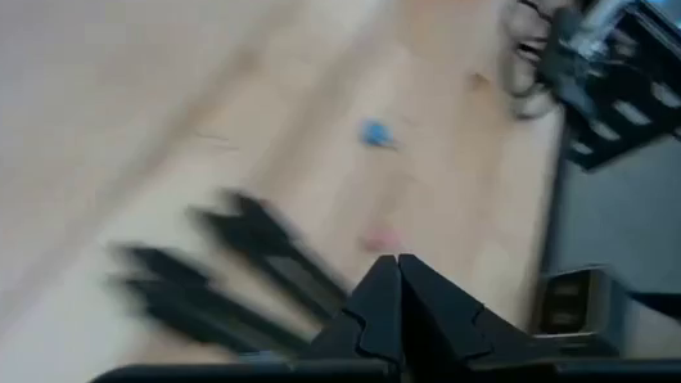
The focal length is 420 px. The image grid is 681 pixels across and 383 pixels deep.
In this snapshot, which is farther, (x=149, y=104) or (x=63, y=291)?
(x=149, y=104)

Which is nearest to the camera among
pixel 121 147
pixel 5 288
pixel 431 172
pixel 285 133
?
pixel 5 288

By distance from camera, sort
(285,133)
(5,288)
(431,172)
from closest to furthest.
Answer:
(5,288) → (285,133) → (431,172)

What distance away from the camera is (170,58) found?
0.787 ft

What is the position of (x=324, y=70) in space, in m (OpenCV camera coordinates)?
(-0.011, -0.083, 0.288)

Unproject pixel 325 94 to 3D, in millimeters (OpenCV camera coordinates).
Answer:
(-10, -64, 277)

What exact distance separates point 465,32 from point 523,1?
133 millimetres

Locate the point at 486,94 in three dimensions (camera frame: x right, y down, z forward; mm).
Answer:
(126, -84, 357)

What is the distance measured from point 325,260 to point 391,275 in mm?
138

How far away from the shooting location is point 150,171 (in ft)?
0.68

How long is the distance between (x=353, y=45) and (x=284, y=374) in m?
0.30

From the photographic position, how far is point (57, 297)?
0.17 metres

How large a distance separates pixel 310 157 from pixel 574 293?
17.4 cm

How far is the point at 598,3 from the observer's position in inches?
16.00

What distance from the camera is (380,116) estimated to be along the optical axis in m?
0.29

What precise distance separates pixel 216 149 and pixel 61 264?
8.9 centimetres

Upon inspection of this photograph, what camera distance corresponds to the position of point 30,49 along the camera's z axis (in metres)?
0.21

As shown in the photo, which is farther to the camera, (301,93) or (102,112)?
(301,93)

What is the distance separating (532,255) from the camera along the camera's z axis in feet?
0.97

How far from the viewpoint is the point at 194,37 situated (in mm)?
253

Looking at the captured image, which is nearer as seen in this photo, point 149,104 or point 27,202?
point 27,202

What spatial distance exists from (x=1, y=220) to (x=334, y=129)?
0.17 meters

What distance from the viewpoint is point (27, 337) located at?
0.524ft
